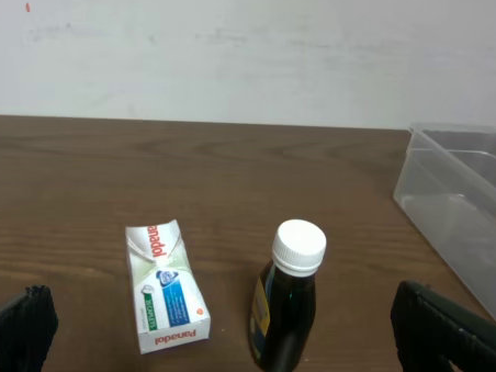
**Which word, left or right, makes 'the bottle near (282, 315) is not to the ___ of the gripper' false from the camera's view?**
right

**Which side of the gripper, right or left, faces toward the bottle near (282, 315) in the camera image?**
right

**Which side edge of the image, right or left, would the container near (480, 192) reach if pushed sideways along the longest route out?**
left

**Should the camera pan right to bring the container near (480, 192) to the centre of the shot?**
yes

